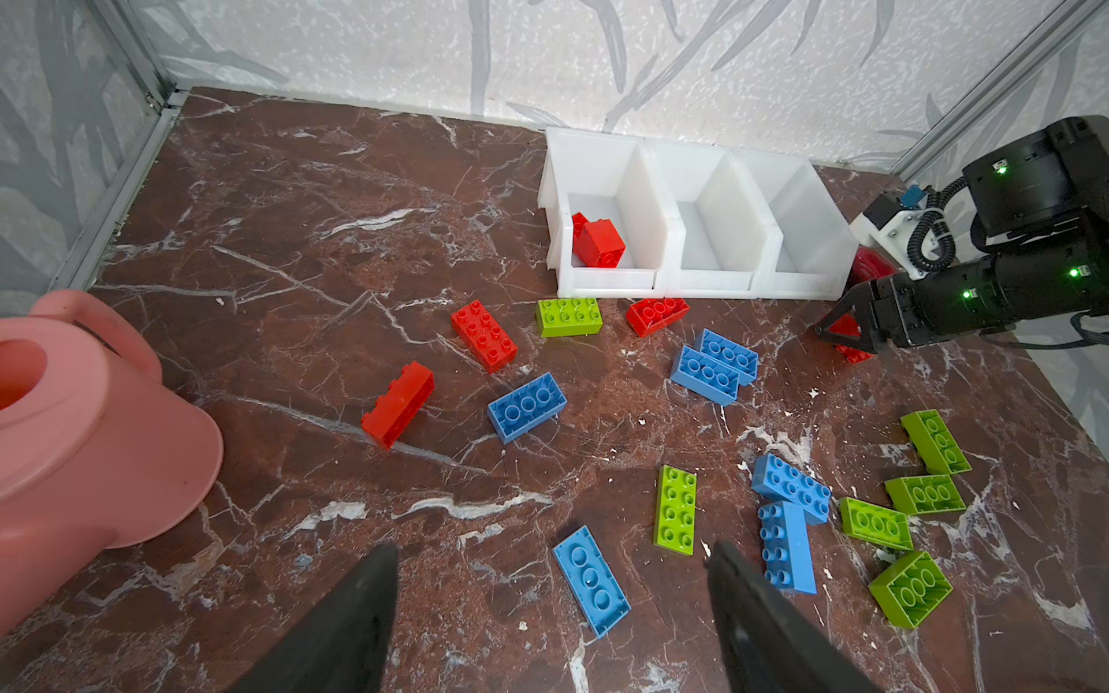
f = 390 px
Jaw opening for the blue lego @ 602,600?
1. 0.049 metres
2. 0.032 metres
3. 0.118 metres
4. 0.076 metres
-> 2
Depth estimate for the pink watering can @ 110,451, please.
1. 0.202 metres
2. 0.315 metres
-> 1
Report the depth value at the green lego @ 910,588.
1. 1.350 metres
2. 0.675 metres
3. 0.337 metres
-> 3
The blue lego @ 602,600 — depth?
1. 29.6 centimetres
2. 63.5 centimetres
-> 1
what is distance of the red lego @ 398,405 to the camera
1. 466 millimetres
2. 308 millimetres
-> 2
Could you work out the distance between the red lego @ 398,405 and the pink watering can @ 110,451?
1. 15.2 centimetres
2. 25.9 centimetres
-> 1
